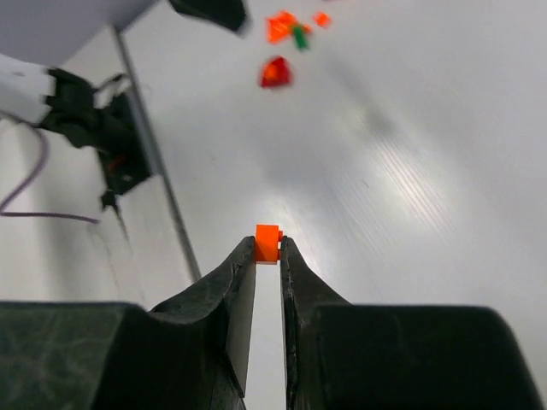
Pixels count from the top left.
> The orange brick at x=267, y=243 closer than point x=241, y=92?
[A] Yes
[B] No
[A]
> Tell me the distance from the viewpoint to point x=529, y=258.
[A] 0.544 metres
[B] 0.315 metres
[B]
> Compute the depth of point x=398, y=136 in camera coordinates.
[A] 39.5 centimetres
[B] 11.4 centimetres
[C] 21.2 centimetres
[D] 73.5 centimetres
[A]
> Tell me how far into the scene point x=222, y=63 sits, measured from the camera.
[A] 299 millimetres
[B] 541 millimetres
[B]
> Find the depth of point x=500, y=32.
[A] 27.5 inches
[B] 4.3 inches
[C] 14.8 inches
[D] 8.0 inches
[C]
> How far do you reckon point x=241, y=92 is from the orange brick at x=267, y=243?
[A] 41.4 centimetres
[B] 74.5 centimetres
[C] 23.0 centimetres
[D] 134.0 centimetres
[A]
